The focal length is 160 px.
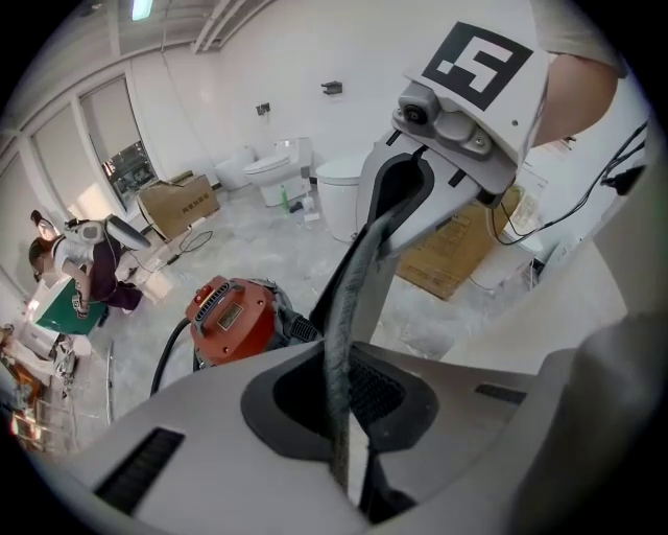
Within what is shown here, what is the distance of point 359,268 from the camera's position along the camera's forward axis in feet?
0.386

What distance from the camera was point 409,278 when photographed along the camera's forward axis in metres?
0.843

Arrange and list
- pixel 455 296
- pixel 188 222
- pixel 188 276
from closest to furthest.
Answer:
pixel 455 296 < pixel 188 276 < pixel 188 222

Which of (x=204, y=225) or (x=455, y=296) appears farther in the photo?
(x=204, y=225)

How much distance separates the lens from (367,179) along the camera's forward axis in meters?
0.132

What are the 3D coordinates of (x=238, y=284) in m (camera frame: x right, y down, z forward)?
(-0.220, 0.046, 0.334)

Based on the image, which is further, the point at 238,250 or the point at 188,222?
the point at 188,222

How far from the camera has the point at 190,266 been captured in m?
1.022

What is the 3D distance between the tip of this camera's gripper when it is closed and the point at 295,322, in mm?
256

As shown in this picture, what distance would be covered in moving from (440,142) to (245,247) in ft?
4.272

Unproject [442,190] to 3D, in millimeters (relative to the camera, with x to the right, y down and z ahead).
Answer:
(80, -54, 96)

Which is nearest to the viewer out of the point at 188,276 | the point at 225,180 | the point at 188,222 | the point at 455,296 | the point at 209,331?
the point at 209,331

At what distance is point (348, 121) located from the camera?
119.4 centimetres

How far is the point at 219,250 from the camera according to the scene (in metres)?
1.135

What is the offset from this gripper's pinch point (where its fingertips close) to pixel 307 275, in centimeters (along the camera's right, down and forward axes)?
(-16.0, 0.7, 82.0)

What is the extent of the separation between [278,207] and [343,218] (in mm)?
946

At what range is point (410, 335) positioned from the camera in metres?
0.662

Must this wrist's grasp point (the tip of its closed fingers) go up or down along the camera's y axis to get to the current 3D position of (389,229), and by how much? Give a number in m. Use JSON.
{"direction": "up", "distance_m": 0.084}

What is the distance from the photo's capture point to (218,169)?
1.848m

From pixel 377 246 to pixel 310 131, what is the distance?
6.632ft

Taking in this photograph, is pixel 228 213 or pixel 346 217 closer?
pixel 346 217

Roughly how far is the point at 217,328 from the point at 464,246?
32.91 inches

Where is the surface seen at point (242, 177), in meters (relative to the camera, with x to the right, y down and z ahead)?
(-1.395, -1.365, 2.064)

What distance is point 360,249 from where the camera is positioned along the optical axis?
0.117 meters

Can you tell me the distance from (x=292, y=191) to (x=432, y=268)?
1.529 meters

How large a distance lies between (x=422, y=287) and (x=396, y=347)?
1.234 ft

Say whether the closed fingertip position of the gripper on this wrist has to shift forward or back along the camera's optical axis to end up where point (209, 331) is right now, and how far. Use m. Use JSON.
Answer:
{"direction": "forward", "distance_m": 0.166}
